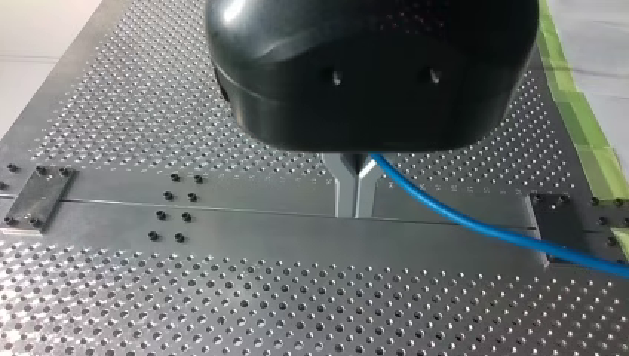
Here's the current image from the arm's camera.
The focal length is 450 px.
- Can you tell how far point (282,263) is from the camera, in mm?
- about 502 mm
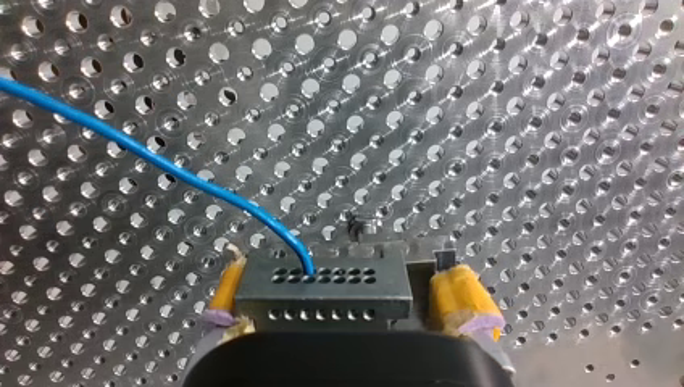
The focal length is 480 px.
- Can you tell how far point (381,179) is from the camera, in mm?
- about 257 mm
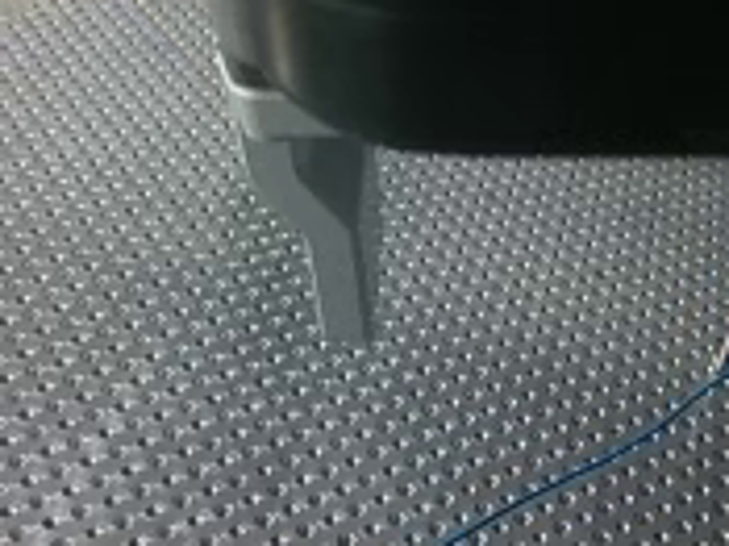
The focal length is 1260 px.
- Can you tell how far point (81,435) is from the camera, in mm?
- about 638 mm
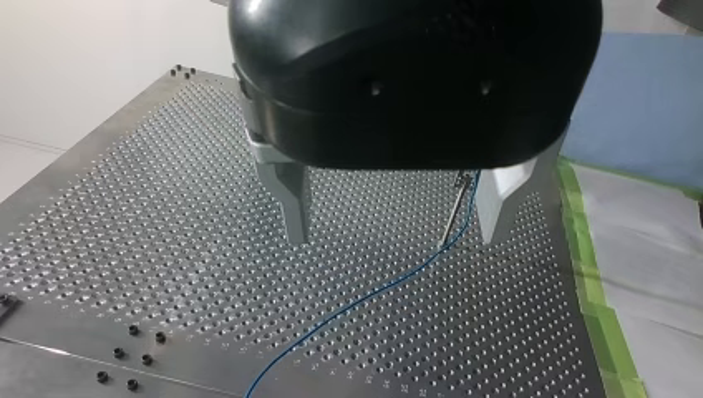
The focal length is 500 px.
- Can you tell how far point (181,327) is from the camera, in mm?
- about 556 mm
